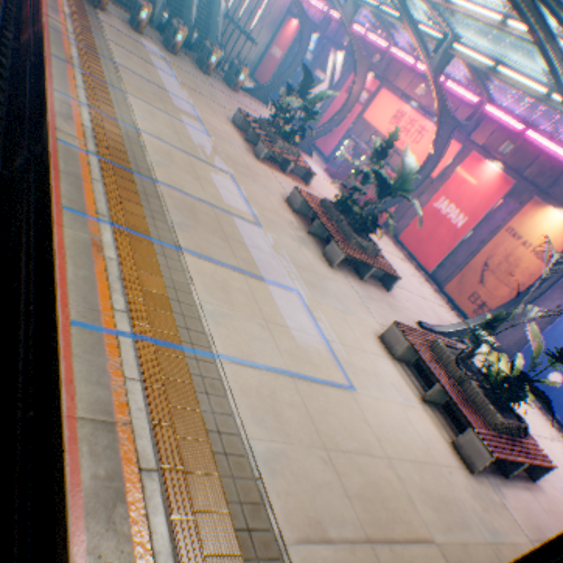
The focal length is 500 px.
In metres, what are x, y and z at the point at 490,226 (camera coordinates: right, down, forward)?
(7.56, -1.87, 19.53)

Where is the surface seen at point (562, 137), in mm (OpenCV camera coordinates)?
(9383, -4701, 18637)

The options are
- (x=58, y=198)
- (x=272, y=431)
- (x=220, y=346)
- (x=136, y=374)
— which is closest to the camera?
(x=136, y=374)

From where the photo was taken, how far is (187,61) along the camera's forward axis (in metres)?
28.2

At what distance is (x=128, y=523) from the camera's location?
460 cm

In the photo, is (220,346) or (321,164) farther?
(321,164)

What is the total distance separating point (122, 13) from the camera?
27838 mm

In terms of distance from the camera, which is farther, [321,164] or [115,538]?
[321,164]

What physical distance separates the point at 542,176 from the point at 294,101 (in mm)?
9171

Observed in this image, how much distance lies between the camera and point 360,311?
43.8 ft

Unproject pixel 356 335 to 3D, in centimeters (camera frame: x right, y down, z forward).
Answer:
(174, 134, 1196)

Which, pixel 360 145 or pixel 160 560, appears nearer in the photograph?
pixel 160 560

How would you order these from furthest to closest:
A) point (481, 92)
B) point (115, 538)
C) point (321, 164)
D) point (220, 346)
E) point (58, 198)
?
1. point (321, 164)
2. point (481, 92)
3. point (58, 198)
4. point (220, 346)
5. point (115, 538)

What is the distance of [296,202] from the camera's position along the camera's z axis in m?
17.0

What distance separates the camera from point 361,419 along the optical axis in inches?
353

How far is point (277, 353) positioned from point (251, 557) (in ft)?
13.8

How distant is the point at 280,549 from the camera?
549cm

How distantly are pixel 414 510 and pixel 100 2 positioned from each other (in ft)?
85.1

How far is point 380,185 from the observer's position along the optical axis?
1522 centimetres

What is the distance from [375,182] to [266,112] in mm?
16675

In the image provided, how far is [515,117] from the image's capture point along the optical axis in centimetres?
1897

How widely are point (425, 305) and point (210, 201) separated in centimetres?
871

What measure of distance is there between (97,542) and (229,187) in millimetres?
11976
